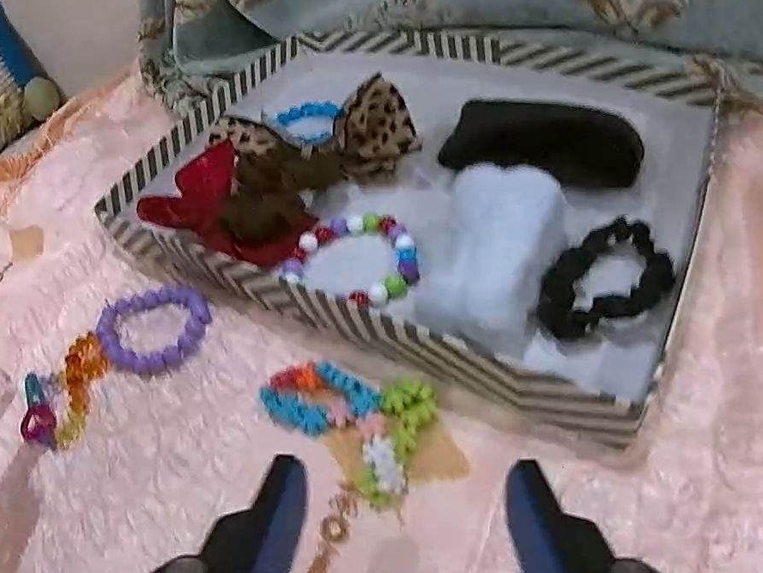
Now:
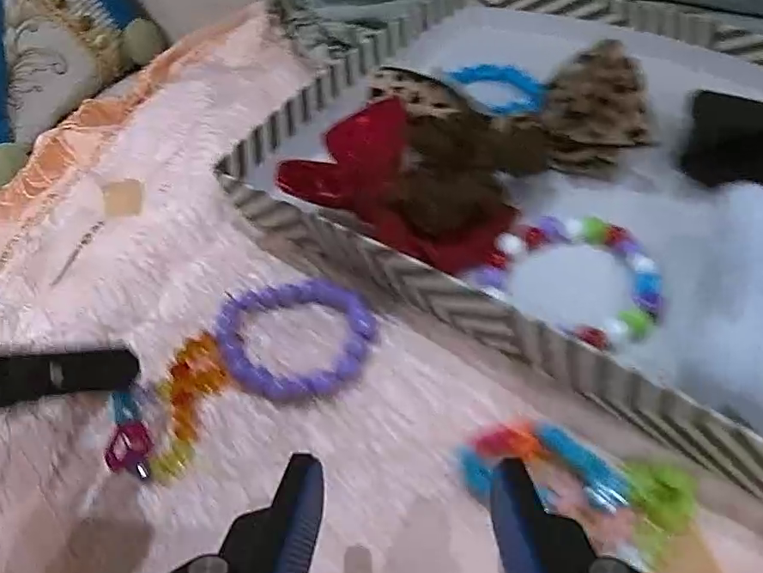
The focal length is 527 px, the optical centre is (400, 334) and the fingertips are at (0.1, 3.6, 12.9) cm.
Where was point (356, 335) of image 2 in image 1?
[196, 320]
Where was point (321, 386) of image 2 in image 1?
[171, 358]
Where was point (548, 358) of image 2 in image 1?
[328, 318]
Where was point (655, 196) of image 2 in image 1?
[427, 189]
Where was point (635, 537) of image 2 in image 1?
[387, 433]
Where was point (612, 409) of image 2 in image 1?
[377, 348]
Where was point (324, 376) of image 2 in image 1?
[173, 351]
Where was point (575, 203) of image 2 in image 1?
[361, 204]
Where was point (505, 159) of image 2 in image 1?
[305, 180]
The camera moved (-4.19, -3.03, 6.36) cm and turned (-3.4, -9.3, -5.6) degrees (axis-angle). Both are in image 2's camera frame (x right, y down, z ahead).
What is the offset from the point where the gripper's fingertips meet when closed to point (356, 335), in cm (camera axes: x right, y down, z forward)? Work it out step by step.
Same point in image 1: (196, 320)
Lens distortion: too large to triangulate
Estimated depth ≈ 19.4 cm
Right of the camera = (x − centre x) × depth / focal length = (356 − 400) × 19.4 / 527 = -1.6 cm
Down from the camera = (y − centre y) × depth / focal length = (335 − 334) × 19.4 / 527 = 0.0 cm
Offset = (right, down, depth) − fingertips = (-1.6, 0.0, 19.4) − (0.1, 3.6, 12.9) = (-1.7, -3.6, 6.5) cm
If I closed now, would that point be between the fingertips? no
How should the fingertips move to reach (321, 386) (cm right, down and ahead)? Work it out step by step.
Same point in image 1: (171, 358)
Lens distortion: large, but it has little effect on this depth
Corrected for the turn = (171, 358) rotated by (3.4, 9.3, 5.6) degrees = (267, 309)
Parallax in y = 309 − 386 = -77 px
Pixels from centre = 309 − 334 = -25 px
Depth = (focal length × move down − pixels from centre × move ahead) / parallax = (527 × (-3.03) − (-25) × 6.36) / (-77) = (-1596.81 − (-159)) / (-77) = -1437.81 / (-77) = 18.7 cm
Right of the camera = (x − centre x) × depth / focal length = (321 − 400) × 18.7 / 527 = -2.8 cm
Down from the camera = (y − centre y) × depth / focal length = (386 − 334) × 18.7 / 527 = 1.8 cm
Offset = (right, down, depth) − fingertips = (-2.8, 1.8, 18.7) − (0.1, 3.6, 12.9) = (-2.9, -1.8, 5.8) cm
If I closed now, would that point be between the fingertips? no
